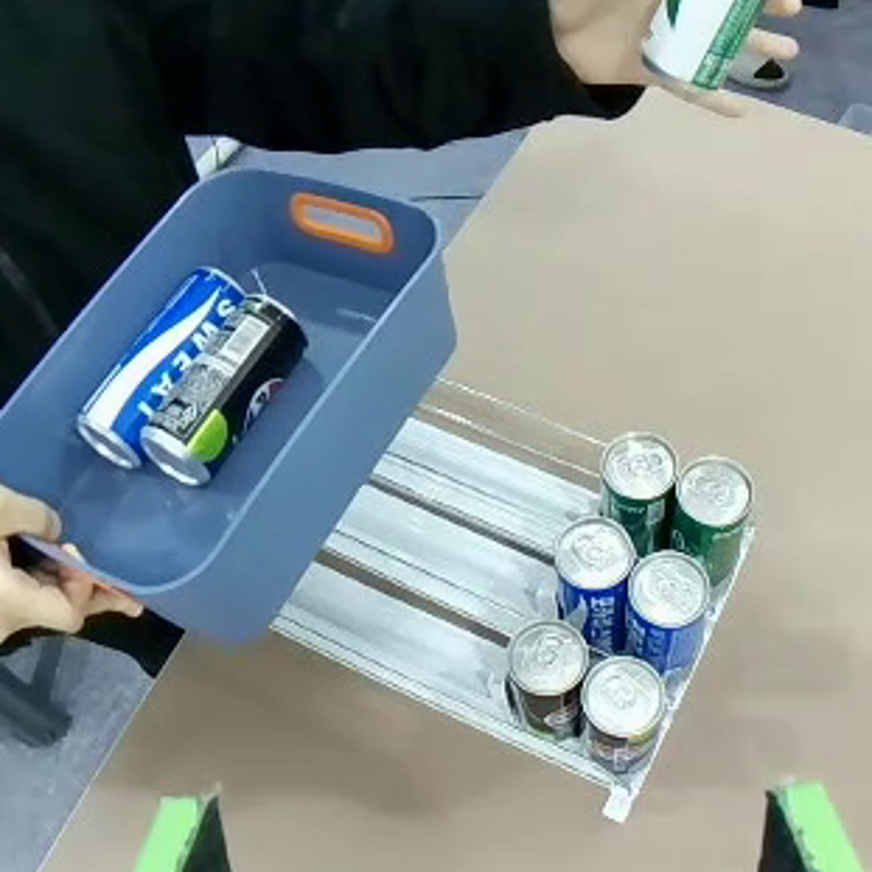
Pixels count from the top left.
Considering the gripper fingers open to 3 cm, is the dark can at pixel (234, 377) too wide to fit between them?
Options: Yes | No
Answer:
Yes
Moving the orange handle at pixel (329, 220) toward the blue-and-white can at pixel (116, 416): is that a move to the left or to the right in this view?
Options: right | left
Answer:
left
In this photo, would you say the blue-and-white can at pixel (116, 416) is down or up from the blue bin at pixel (217, 556)?
Options: up | down
Answer:
up
If someone slid the blue bin at pixel (217, 556) over to the dark can at pixel (234, 377), would it travel up or down in the frame?
Options: down | up
Answer:
up
Where is the orange handle vertically in the frame compared to the dark can at pixel (234, 377), up or down?
Options: down | up
Answer:
up
To be horizontally centred in the wrist-camera photo, does the dark can at pixel (234, 377) need to move right or left?
Options: left | right
Answer:
right
